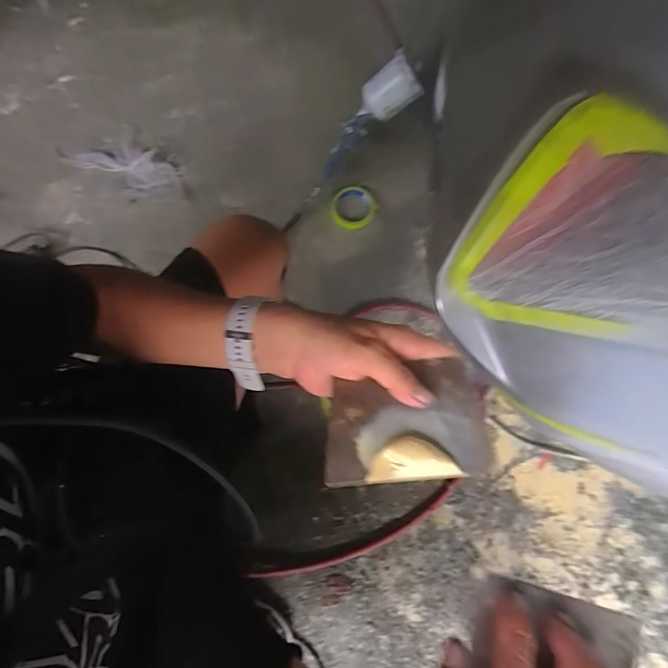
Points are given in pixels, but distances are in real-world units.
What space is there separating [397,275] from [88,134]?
79.6 cm

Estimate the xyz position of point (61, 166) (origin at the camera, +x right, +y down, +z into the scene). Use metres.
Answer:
(-0.609, -0.374, 0.942)

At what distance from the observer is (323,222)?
3.051ft

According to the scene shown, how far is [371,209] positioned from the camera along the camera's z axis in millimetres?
934

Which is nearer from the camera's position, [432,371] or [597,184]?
[597,184]

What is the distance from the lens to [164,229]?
94.0cm

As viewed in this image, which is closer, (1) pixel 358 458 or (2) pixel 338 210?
(1) pixel 358 458

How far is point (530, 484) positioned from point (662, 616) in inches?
11.84

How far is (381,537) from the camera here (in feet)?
2.500

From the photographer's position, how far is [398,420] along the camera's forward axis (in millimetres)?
322

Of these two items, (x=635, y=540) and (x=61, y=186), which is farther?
(x=61, y=186)

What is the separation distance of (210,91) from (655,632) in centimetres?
143.9

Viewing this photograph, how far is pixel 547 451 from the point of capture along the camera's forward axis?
82.4cm

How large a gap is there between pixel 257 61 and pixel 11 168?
0.672m

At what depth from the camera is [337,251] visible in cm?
94.8

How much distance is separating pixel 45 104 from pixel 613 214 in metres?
1.278

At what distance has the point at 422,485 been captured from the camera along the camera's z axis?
2.595ft

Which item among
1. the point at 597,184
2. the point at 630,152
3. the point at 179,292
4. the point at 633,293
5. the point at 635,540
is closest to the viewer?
the point at 630,152

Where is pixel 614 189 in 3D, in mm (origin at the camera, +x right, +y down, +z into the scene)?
(125, -64, 187)

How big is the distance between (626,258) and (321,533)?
2.324 feet

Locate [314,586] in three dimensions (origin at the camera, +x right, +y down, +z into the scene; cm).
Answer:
(-3.4, 44.4, 74.2)

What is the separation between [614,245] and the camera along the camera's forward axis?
0.694ft

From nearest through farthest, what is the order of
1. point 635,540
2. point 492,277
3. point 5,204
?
point 492,277 < point 635,540 < point 5,204
